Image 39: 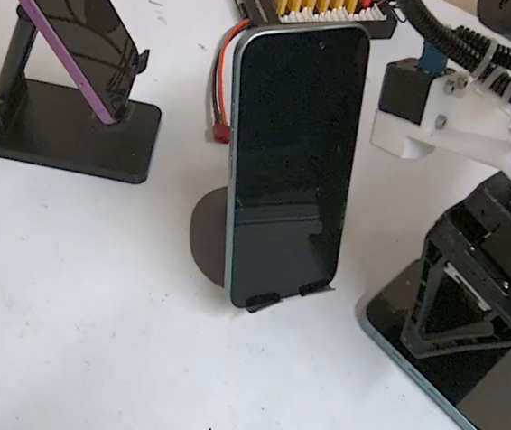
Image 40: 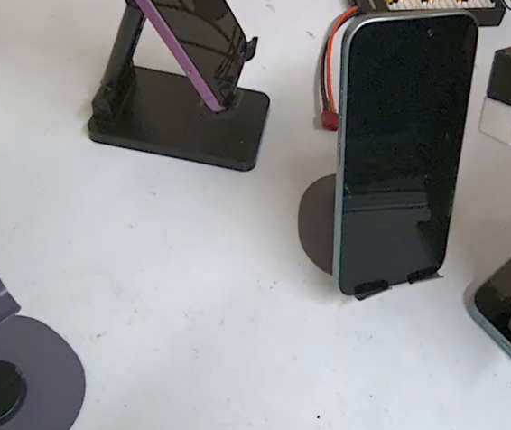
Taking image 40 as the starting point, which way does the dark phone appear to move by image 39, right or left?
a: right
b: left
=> b: left
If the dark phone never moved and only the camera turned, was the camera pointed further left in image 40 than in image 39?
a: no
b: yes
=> b: yes
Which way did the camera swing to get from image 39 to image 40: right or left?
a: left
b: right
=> a: left
